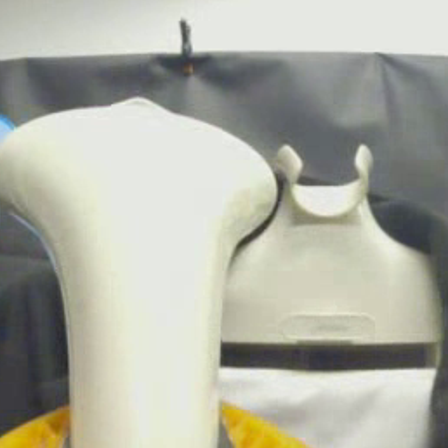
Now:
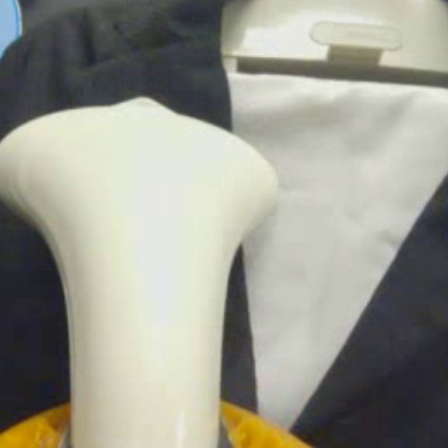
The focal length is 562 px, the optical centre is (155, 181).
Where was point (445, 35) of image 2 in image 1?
[423, 302]
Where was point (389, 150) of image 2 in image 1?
[358, 444]
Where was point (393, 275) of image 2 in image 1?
out of view
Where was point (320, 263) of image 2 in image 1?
out of view
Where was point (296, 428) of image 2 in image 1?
out of view
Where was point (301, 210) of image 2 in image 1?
out of view
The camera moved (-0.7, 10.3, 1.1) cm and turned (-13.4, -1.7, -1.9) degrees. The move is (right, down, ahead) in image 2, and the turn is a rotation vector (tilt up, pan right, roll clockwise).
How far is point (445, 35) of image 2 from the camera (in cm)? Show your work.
Match in image 1: (423, 302)
Lens distortion: too large to triangulate
Depth ≈ 25.7 cm
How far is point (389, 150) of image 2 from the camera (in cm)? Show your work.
Match in image 1: (358, 444)
Lens distortion: too large to triangulate
Depth ≈ 23.0 cm
